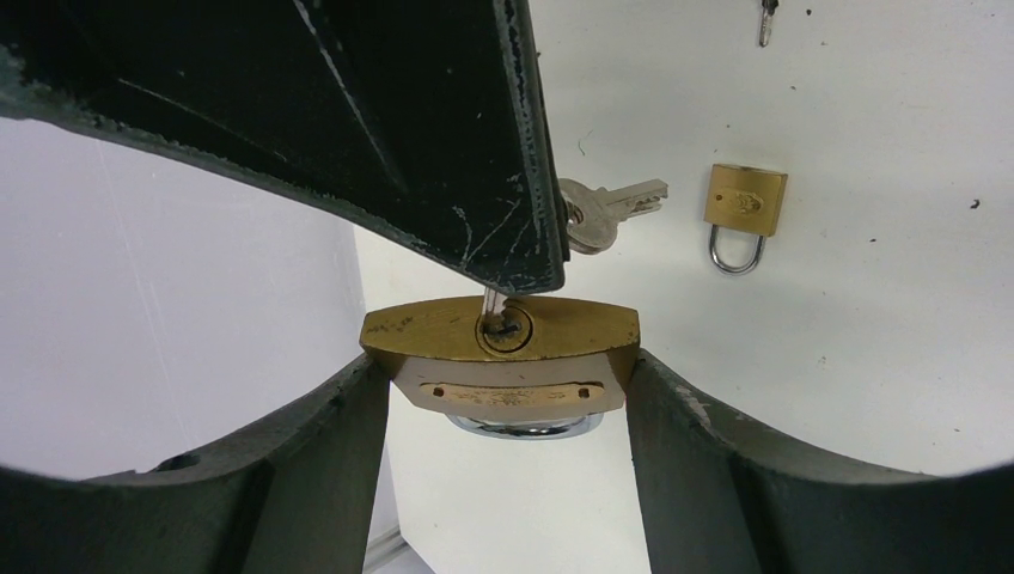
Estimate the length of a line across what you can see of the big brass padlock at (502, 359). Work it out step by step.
Real size ≈ 6.4 cm
Edges: (374, 359), (635, 359)
Size in the image = 635 - 374 = 261 px
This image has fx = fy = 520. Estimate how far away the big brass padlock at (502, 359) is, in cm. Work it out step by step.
Depth = focal length * real size / size in the image = 520 * 6.4 / 261 = 12.8 cm
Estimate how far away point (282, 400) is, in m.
0.68
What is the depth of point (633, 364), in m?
0.12
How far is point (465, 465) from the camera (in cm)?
59.6
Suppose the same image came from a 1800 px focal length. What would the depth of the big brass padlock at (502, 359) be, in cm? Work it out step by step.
Depth = focal length * real size / size in the image = 1800 * 6.4 / 261 = 44.1 cm
